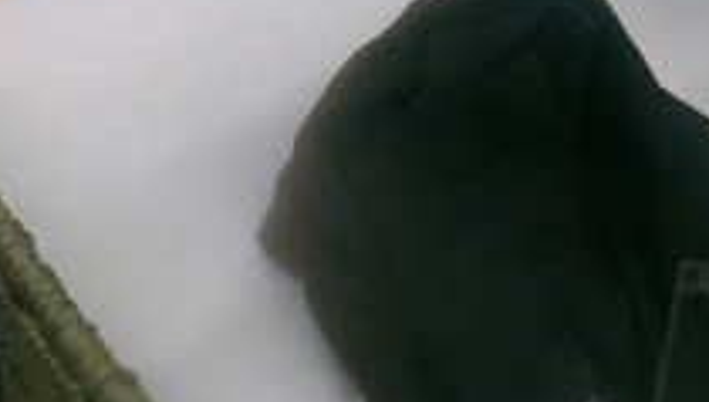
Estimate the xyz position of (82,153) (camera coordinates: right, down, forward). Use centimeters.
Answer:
(-12.2, -2.1, 31.7)

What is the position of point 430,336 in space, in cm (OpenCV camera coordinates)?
(2.2, 4.1, 22.6)

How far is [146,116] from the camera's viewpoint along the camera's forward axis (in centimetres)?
34.0

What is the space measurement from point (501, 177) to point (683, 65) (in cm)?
25.8

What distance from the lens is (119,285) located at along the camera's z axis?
273 mm

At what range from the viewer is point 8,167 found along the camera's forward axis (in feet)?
1.00

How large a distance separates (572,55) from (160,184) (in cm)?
17.2

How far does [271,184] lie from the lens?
32.3 cm

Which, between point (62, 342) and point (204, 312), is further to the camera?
point (204, 312)

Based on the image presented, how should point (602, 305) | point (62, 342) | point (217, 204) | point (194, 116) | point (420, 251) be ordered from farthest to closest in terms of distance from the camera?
point (194, 116) > point (217, 204) > point (602, 305) > point (420, 251) > point (62, 342)

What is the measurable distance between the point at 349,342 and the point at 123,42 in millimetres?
212

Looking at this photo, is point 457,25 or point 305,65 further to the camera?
point 305,65

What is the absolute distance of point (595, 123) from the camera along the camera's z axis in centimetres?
24.0

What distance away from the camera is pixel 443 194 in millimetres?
228

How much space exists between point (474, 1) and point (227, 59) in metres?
0.17

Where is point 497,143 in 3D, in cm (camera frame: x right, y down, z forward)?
(4.2, -1.7, 22.8)

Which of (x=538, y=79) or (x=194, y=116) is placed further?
(x=194, y=116)

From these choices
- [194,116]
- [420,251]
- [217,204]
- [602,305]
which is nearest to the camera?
[420,251]

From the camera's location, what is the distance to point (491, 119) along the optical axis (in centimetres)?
22.7

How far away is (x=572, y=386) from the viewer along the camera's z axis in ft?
0.79

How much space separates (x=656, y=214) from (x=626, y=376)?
56 mm

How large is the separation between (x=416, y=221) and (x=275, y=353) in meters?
0.08

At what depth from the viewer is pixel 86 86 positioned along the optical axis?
13.71 inches
